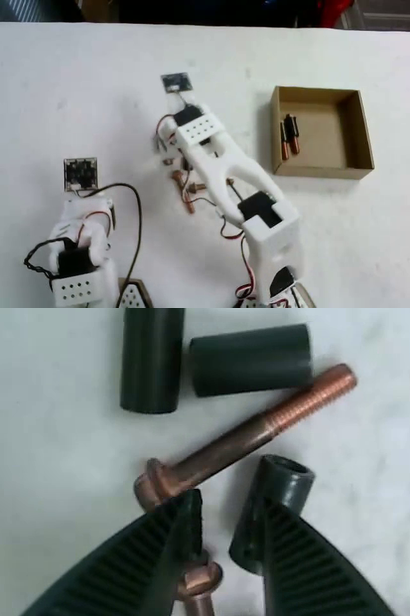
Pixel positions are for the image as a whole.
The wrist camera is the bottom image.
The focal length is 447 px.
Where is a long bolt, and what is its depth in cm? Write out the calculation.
Location: (243, 433)
Endpoints: (135, 494), (352, 372)
Span in the image = sqrt((352 - 135)**2 + (494 - 372)**2) = 249 px
Actual span ~ 7.7 cm
Distance = focal length * actual span / span in the image = 447 * 7.7 / 249 = 13.8 cm
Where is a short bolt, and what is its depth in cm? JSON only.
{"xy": [199, 581], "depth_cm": 14.5}
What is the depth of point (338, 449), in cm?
14.4
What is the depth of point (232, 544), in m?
0.145
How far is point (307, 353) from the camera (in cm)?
12.1
